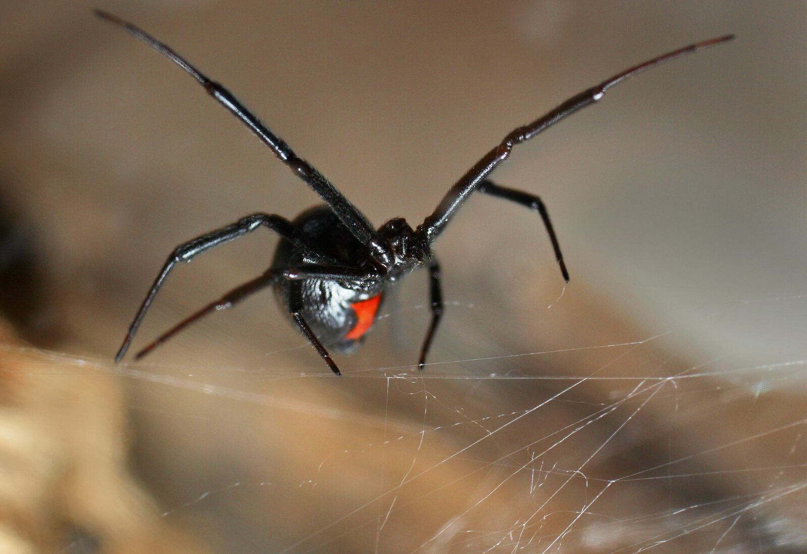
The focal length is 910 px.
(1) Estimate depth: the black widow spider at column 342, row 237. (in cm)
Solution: From the viewpoint of this photo, the black widow spider at column 342, row 237 is 5.0 centimetres away.
